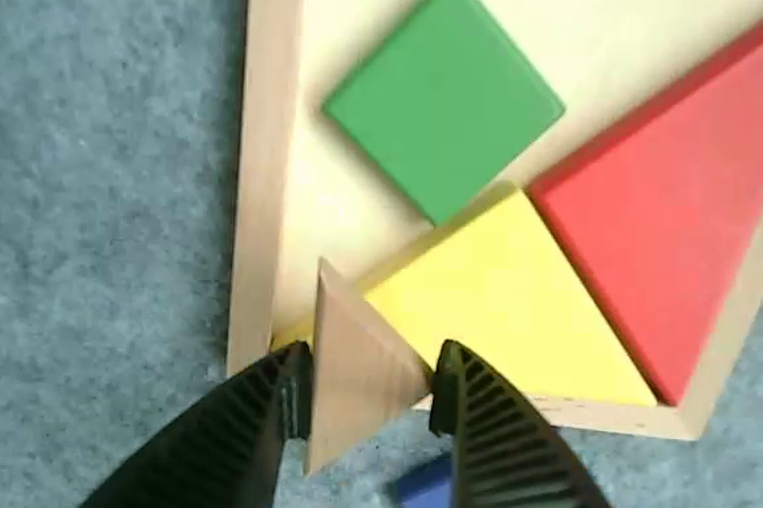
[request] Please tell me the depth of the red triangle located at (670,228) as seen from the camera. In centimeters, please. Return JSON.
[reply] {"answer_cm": 12.9}
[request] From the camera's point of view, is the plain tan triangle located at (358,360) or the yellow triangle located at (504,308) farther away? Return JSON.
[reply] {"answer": "yellow triangle"}
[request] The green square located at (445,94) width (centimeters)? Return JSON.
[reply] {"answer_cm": 3.5}
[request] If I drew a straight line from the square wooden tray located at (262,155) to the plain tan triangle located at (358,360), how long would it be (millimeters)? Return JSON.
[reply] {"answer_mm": 46}
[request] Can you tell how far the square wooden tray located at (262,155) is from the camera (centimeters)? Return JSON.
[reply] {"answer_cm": 12.4}
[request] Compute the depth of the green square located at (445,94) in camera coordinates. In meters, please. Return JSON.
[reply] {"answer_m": 0.118}
